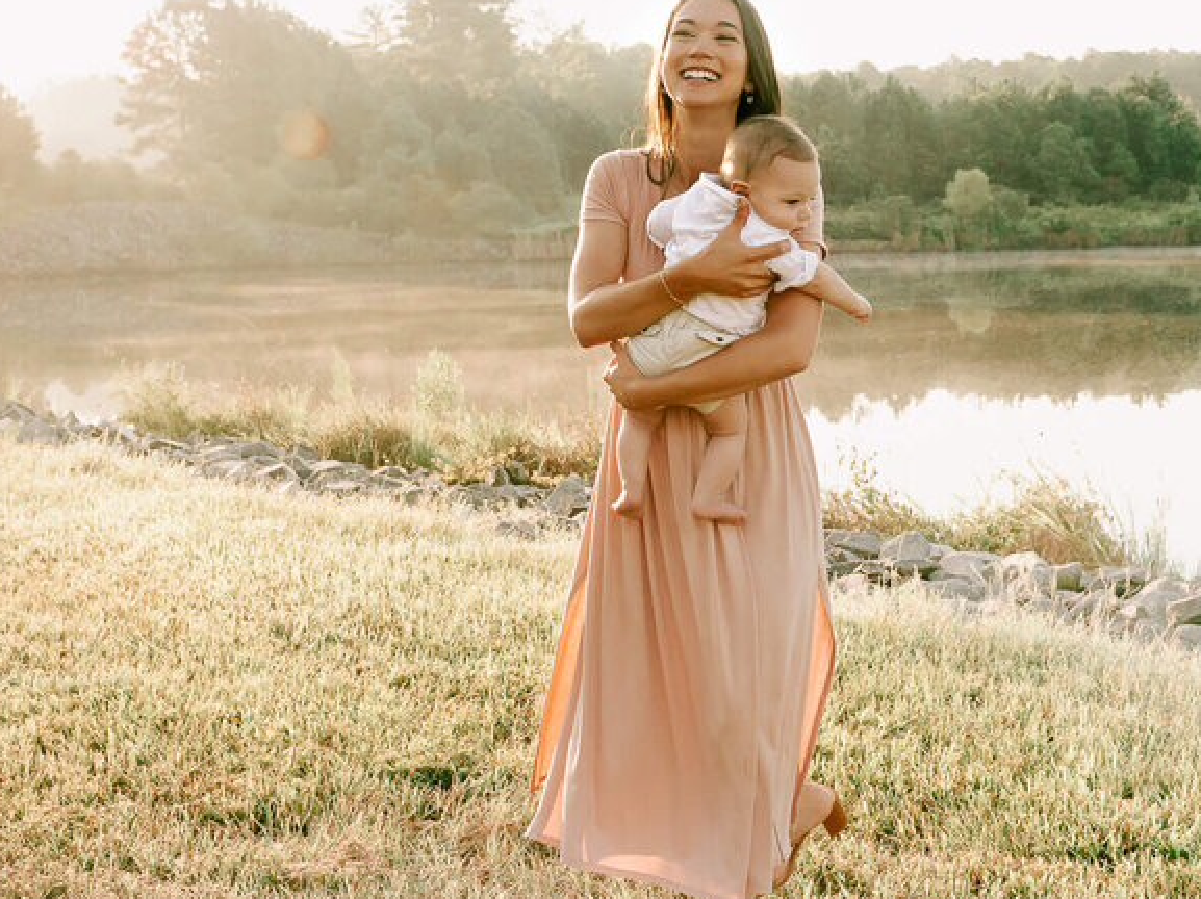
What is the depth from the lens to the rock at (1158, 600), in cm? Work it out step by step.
Opposite edges: (1128, 619), (1180, 578)
True span parallel to the image plane: about 31.1 cm
Span in pixels = sqrt((1180 - 1128)^2 + (619 - 578)^2) = 66 px
Focal length: about 1320 px
Depth = focal length * true span / span in pixels = 1320 * 31.1 / 66 = 622.0 cm
